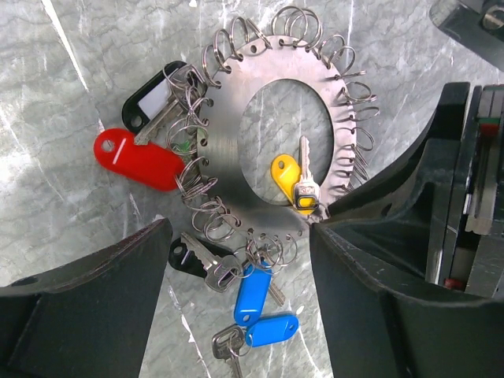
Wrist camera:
If you crop this photo a little at a time from the bottom edge, which of the white label seen at 150,102 or the red plastic key tag seen at 138,161 gets cut off first?
A: the red plastic key tag
B: the white label
Answer: A
If the image is covered over from the bottom upward, is the black-headed key seen at 189,253 hidden before the white label seen at 150,102?
A: yes
B: no
Answer: A
A scanner reads this picture one horizontal line at a time, beginning with the bottom line. Which of the red plastic key tag seen at 138,161 or the black-headed key seen at 189,253 does it reach first?
A: the red plastic key tag
B: the black-headed key
Answer: B
